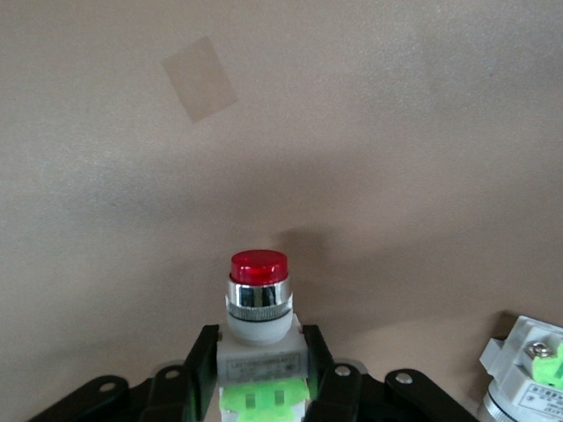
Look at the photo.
Looking at the red cap at column 259, row 267, how wide is it? Use meters. Digits only. Answer: 0.023
